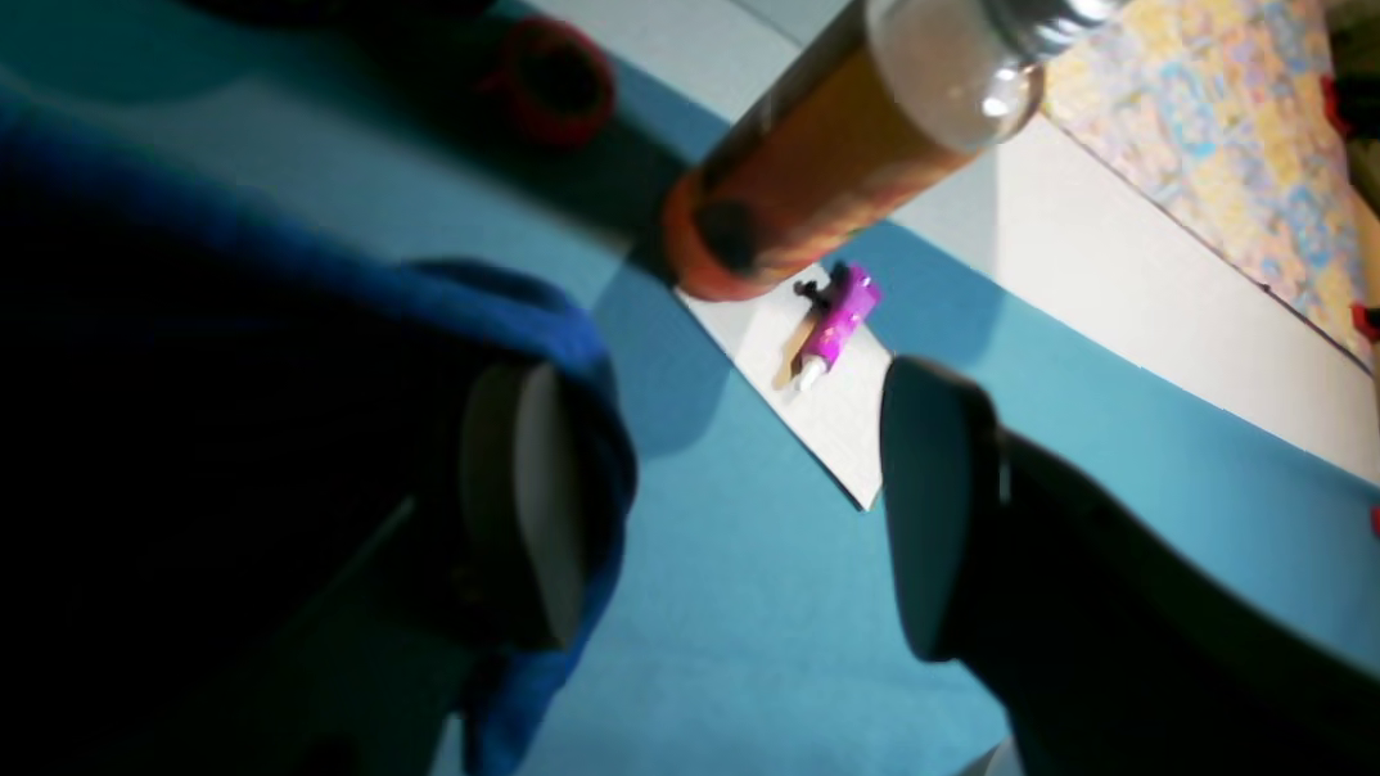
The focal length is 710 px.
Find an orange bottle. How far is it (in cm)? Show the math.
Position in the image: (833, 147)
Edge pixels: (816, 37), (953, 174)
Apparent size = sqrt((953 - 816)^2 + (174 - 37)^2) = 194 px
Physical size: about 6.0 cm
Distance = focal length * physical size / apparent size = 710 * 6.0 / 194 = 22.0 cm
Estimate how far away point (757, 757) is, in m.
0.28
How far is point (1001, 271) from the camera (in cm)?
44.2
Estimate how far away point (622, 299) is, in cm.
29.4
